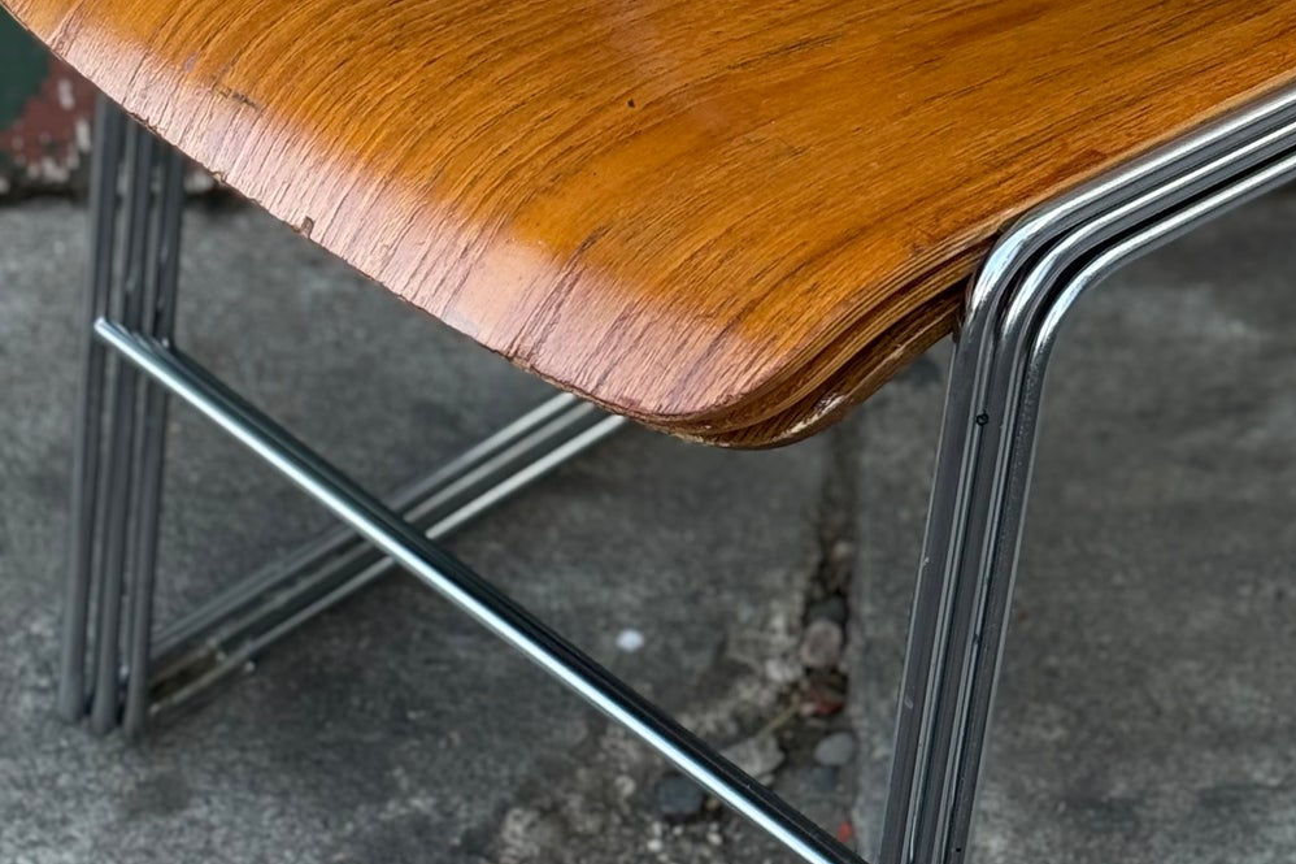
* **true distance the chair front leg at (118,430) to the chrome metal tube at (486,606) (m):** 0.28
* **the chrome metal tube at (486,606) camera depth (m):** 1.78
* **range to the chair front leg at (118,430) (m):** 1.98
